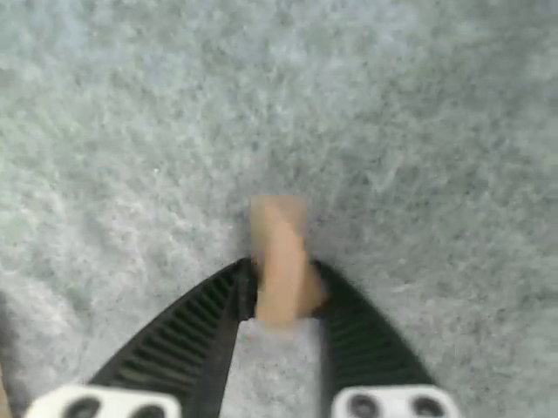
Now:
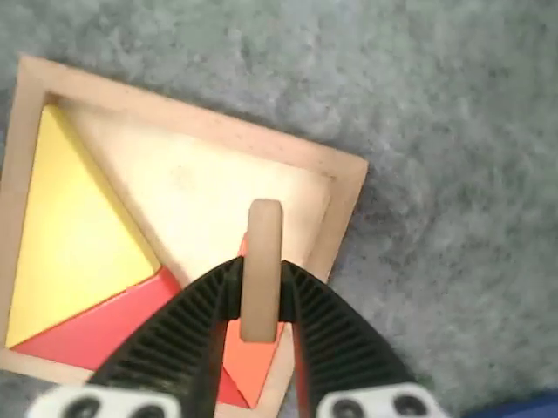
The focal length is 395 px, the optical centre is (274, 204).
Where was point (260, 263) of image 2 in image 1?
moved
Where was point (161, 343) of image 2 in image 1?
on the gripper
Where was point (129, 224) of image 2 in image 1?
out of view
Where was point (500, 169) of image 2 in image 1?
[148, 258]
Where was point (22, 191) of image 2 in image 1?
out of view
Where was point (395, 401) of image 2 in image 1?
on the gripper
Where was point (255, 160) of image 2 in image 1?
out of view
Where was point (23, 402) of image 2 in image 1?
out of view
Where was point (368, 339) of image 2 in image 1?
on the gripper
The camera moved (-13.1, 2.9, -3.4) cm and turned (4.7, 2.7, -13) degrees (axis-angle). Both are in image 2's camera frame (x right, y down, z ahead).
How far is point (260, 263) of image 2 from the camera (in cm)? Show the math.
Match in image 1: it moved, so can't triangulate
Depth ≈ 11.4 cm
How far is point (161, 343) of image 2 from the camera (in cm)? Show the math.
Match in image 1: it moves with the camera, so can't triangulate
Depth ≈ 8.8 cm
